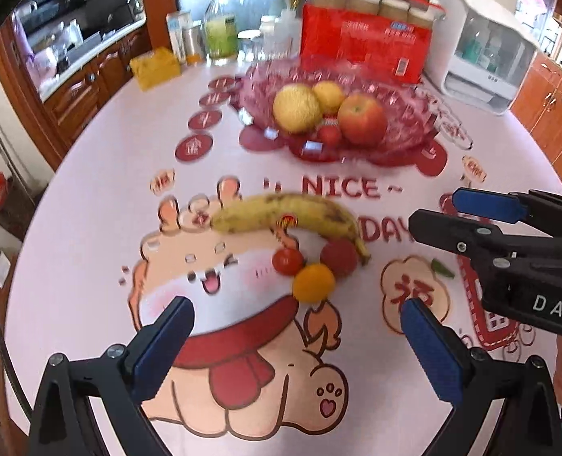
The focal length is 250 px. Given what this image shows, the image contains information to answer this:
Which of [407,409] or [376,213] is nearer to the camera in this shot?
[407,409]

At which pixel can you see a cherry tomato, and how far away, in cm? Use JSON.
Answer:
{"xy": [288, 261], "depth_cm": 20.5}

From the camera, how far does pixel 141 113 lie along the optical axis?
37.3 cm

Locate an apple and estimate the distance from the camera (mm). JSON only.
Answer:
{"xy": [362, 118], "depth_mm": 262}

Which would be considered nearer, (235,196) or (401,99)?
(235,196)

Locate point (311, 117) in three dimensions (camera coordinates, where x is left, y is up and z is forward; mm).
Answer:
(-35, 132, 276)

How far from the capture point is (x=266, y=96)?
32.0 centimetres

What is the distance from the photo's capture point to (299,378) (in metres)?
0.174

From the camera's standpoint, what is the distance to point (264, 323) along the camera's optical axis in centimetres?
19.8

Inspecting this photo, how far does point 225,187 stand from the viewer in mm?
274

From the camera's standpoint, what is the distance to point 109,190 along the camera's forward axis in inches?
10.92

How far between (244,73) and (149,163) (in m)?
0.180

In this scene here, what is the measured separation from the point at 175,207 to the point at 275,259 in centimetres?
13.4

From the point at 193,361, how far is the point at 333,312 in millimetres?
129

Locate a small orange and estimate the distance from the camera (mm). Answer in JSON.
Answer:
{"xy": [313, 283], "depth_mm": 190}

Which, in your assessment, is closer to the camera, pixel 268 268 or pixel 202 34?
pixel 268 268

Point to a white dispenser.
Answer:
(489, 53)

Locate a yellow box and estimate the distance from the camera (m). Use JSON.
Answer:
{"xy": [156, 67], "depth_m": 0.401}

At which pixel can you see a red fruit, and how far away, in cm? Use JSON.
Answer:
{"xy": [338, 257], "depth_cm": 20.3}

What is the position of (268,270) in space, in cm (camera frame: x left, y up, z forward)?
(1.2, -3.8, 22.3)

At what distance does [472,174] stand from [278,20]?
0.478 m

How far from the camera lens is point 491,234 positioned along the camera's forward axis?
0.075m

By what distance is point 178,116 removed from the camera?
35.7 centimetres
